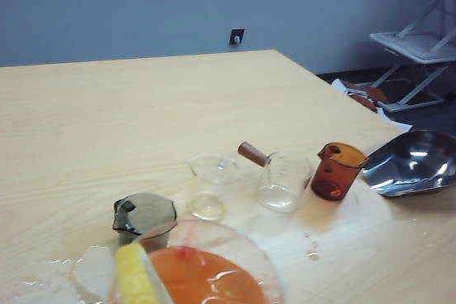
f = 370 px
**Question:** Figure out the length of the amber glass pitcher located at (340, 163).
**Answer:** It measures roughly 3 in.

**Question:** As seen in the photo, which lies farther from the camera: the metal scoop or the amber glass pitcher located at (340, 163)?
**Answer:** It would be the metal scoop.

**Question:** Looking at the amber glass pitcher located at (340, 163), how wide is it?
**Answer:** I'd estimate 2 in.

